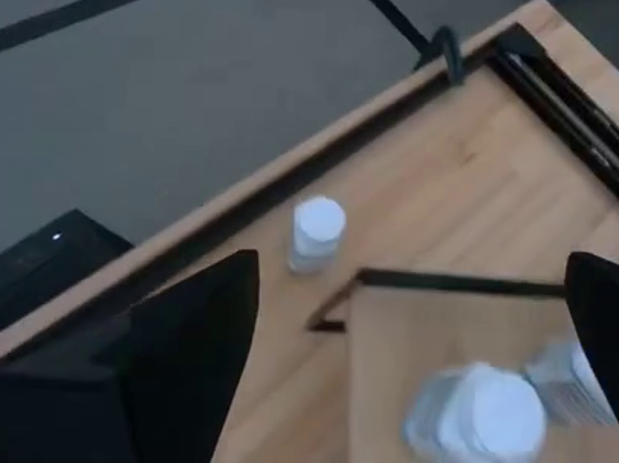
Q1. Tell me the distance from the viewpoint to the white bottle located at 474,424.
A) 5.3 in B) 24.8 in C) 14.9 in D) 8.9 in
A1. D

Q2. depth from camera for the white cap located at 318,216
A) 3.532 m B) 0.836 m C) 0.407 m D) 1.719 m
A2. C

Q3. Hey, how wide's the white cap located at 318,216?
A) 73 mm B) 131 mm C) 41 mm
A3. C

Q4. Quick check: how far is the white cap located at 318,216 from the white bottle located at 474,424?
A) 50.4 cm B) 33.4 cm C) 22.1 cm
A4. C

